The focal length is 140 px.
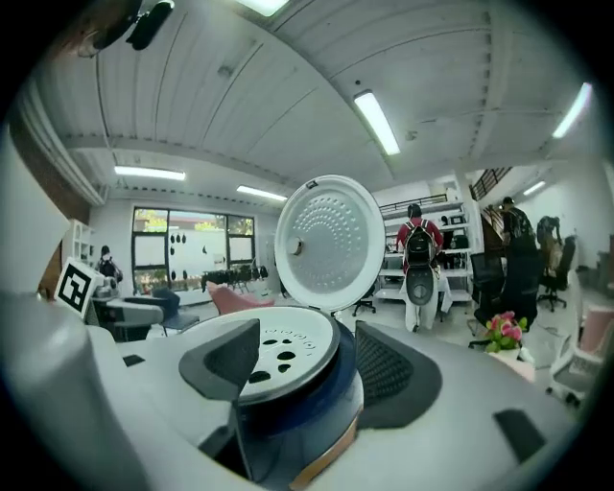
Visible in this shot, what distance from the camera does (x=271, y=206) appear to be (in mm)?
5172

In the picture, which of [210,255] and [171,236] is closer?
[171,236]

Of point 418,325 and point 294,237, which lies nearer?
point 294,237

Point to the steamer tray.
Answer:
[287,355]

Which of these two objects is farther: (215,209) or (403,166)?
(215,209)

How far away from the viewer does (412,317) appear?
5.139ft

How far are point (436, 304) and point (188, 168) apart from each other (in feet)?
15.027

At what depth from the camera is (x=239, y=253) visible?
461.1cm

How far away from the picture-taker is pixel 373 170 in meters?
2.915

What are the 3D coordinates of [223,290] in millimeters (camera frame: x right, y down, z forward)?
(-877, 423, 1394)

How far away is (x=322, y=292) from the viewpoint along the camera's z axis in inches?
11.50

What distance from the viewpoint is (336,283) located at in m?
0.273

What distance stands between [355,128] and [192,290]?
203.45 inches

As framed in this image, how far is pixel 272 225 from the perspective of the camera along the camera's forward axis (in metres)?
5.259

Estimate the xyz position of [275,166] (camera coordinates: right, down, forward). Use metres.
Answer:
(-0.613, -1.716, 2.698)

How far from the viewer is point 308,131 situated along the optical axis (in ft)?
6.026

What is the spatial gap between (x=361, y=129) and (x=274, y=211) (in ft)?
13.541

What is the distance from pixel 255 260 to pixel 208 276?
2.194 m
